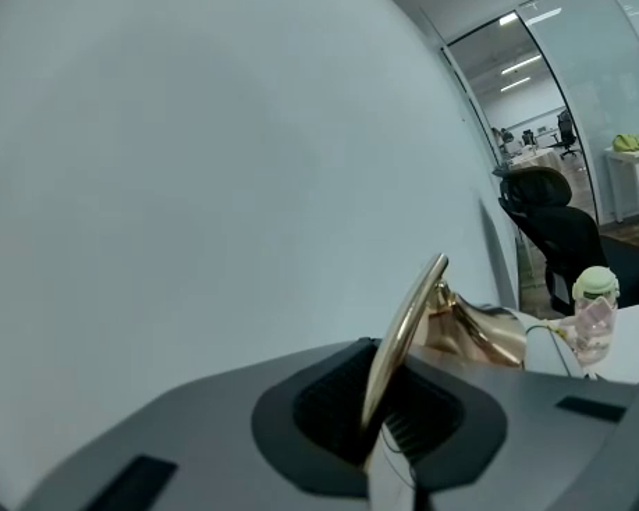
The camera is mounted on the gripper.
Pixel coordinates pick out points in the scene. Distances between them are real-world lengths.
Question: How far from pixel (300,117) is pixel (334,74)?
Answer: 142 millimeters

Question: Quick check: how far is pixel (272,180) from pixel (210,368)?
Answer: 151 millimeters

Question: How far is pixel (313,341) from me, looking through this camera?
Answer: 177 millimeters

